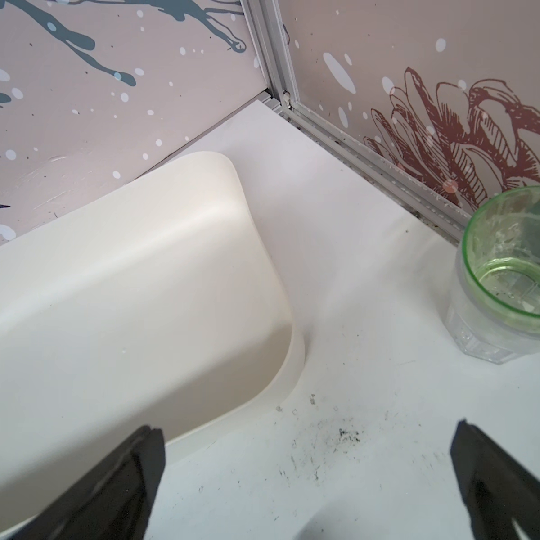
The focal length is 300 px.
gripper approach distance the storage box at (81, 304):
0.234m
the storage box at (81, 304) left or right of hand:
left
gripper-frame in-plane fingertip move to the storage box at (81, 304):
left 0.264m / down 0.107m
